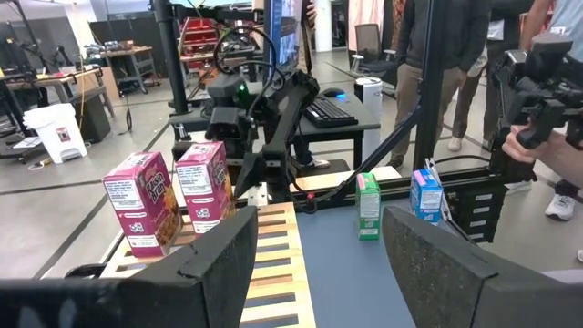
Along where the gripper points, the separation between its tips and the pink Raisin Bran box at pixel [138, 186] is 210 mm.
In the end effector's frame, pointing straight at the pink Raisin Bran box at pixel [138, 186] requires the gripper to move down.
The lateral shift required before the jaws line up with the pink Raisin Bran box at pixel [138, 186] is 188 mm left.
